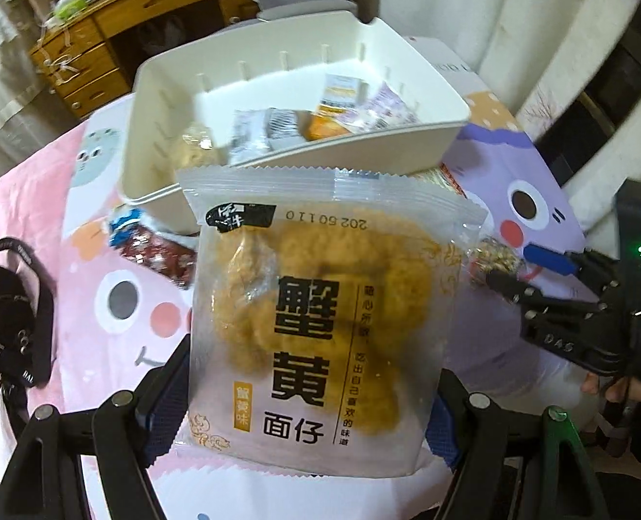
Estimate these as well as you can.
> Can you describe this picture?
A black gripper is around a clear packet of round, golden-yellow food with Chinese writing on it, with a white bin of small packets behind it and another black gripper on the right.
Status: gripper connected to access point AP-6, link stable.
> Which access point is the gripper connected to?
The gripper is connected to access point AP-6.
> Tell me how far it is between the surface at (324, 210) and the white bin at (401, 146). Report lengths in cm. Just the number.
18.7
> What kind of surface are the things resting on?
A pastel cloth with cartoon faces
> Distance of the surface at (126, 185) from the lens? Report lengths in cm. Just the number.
20.5
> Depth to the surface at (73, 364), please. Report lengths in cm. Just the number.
22.9
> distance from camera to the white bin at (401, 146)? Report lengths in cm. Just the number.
23.7
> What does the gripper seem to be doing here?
Picking up or moving packaged snacks
